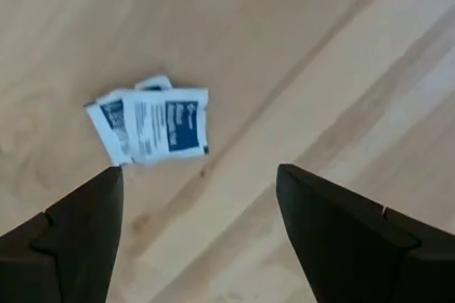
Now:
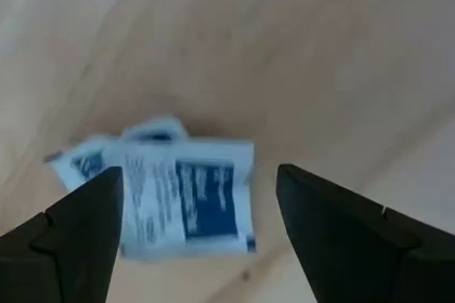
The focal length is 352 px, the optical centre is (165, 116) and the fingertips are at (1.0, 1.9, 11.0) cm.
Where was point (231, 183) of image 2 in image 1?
[196, 112]
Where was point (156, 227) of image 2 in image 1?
[151, 145]
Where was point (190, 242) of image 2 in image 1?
[171, 153]
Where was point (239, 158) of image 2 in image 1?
[201, 97]
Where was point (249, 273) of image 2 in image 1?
[204, 171]
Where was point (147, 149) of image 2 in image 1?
[148, 96]
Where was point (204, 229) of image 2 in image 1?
[179, 144]
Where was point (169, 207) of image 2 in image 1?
[159, 131]
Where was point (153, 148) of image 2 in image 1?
[151, 95]
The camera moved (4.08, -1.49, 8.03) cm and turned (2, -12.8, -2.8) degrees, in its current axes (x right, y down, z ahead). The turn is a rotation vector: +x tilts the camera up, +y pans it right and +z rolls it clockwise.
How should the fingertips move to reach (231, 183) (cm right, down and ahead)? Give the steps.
In image 1: (196, 112)
Lens distortion: small
With the camera's turn undone = (196, 112) rotated by (-2, 12.8, 2.8) degrees = (278, 128)
Disparity in y = 128 - 183 = -55 px
Pixels from centre = 128 - 116 = 12 px
Depth = (focal length × move down - pixels from centre × move ahead) / disparity = (352 × (-1.49) - 12 × 8.03) / (-55) = (-524.48 - 96.36) / (-55) = -620.84 / (-55) = 11.3 cm
Right of the camera = (x - centre x) × depth / focal length = (231 - 165) × 11.3 / 352 = 2.1 cm
Down from the camera = (y - centre y) × depth / focal length = (183 - 116) × 11.3 / 352 = 2.2 cm
Offset = (right, down, depth) - fingertips = (2.1, 2.2, 11.3) - (1.0, 1.9, 11.0) = (1.1, 0.3, 0.3) cm
Would the fingertips close on that exact spot? yes
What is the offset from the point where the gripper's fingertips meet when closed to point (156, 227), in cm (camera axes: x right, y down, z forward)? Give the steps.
In image 1: (151, 145)
Lens distortion: small
With the camera's turn undone = (151, 145) rotated by (-2, 12.8, 2.8) degrees = (229, 159)
Disparity in x = 229 - 156 = 73 px
Pixels from centre = 229 - 165 = 64 px
Depth = (focal length × move right - pixels from centre × move ahead) / disparity = (352 × 4.08 - 64 × 8.03) / 73 = (1436.16 - 513.92) / 73 = 922.24 / 73 = 12.6 cm
Right of the camera = (x - centre x) × depth / focal length = (156 - 165) × 12.6 / 352 = -0.3 cm
Down from the camera = (y - centre y) × depth / focal length = (227 - 116) × 12.6 / 352 = 4.0 cm
Offset = (right, down, depth) - fingertips = (-0.3, 4.0, 12.6) - (1.0, 1.9, 11.0) = (-1.3, 2.1, 1.6) cm
Would the fingertips close on that exact spot? no
